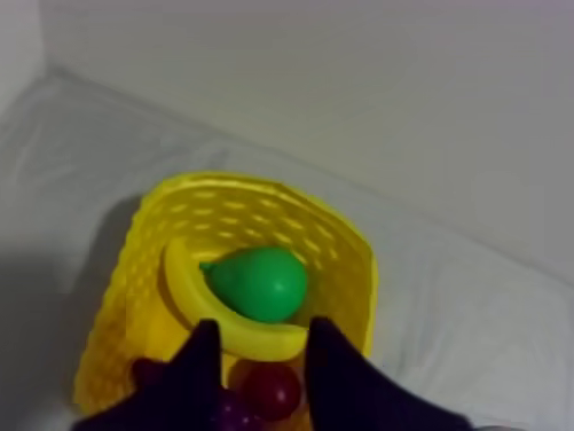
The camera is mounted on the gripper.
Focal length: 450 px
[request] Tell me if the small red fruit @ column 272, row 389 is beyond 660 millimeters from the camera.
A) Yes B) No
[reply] B
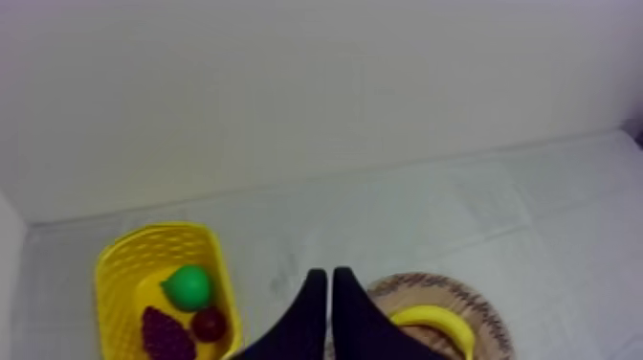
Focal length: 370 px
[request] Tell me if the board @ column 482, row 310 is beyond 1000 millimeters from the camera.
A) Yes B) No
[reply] B
